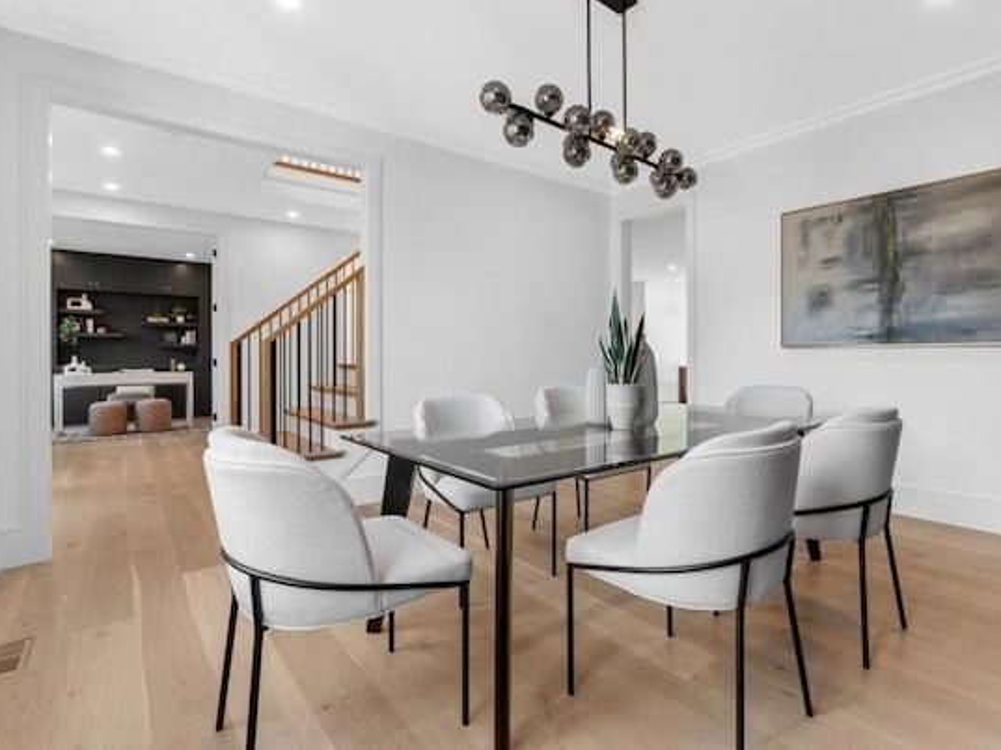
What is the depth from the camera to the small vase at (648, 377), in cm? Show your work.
Opposite edges: (645, 340), (649, 425)
Physical size across the line of sight ~ 33.1 cm
Apparent size = sqrt((649 - 645)**2 + (425 - 340)**2) = 85 px
Focal length ~ 540 px
Distance = focal length * physical size / apparent size = 540 * 33.1 / 85 = 210.3 cm
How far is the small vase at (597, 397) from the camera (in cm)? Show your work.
Opposite edges: (594, 364), (597, 424)
Physical size across the line of sight ~ 24.7 cm
Apparent size = sqrt((597 - 594)**2 + (424 - 364)**2) = 60 px
Distance = focal length * physical size / apparent size = 540 * 24.7 / 60 = 222.3 cm
